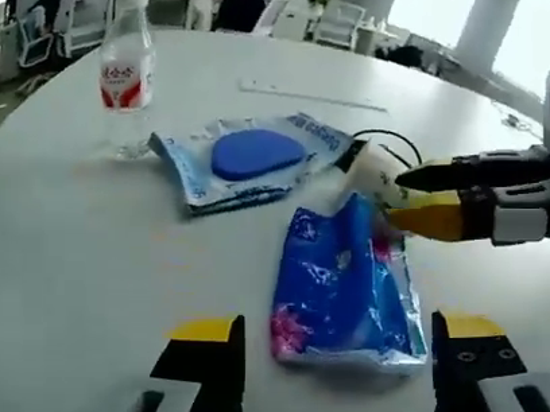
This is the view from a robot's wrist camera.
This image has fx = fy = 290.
**Question:** How far from the camera would you say point (143, 210) is?
**Answer:** The depth is 23.3 cm.

**Question:** Point (472, 3) vs point (140, 197): is the first one nearer the camera? Yes or no?
**Answer:** No.

**Question:** What is the depth value of point (256, 160)?
**Answer:** Estimated at 29.4 cm.

**Question:** Guess how far point (293, 42) is from the lens.
**Answer:** Depth: 90.4 cm.

**Question:** Of point (282, 213) and point (301, 168), which has the smaller depth?
**Answer:** Point (282, 213) is in front.

